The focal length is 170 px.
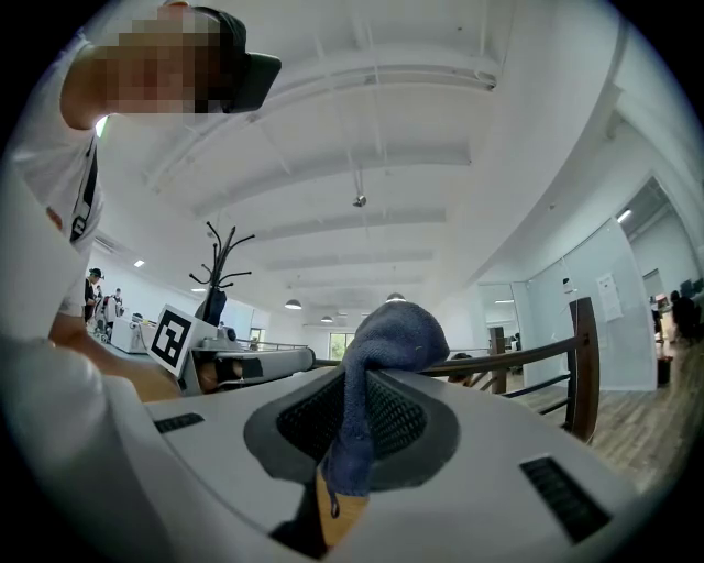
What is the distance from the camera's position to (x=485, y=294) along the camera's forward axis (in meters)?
4.114

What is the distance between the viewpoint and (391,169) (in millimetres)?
2846

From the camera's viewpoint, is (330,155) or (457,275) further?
(457,275)

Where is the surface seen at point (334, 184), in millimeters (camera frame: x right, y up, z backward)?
(-443, 2285, -3363)

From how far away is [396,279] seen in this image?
23.712 feet

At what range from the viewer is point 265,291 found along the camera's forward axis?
6.942 m

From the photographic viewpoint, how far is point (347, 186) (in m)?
3.410

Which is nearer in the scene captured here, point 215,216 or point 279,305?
point 215,216

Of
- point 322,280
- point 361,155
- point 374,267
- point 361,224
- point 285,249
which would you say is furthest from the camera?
point 322,280

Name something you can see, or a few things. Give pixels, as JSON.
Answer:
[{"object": "cloth", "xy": [391, 331]}]

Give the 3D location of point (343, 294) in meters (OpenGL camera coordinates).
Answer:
(-0.533, -0.380, -7.998)

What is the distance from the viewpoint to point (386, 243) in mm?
5215

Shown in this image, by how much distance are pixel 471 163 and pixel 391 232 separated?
2.754m

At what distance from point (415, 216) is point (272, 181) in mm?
3648

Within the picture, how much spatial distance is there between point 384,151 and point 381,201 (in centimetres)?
137.4

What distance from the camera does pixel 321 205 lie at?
3920 mm

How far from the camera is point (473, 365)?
77.7cm

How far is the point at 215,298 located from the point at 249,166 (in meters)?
3.400
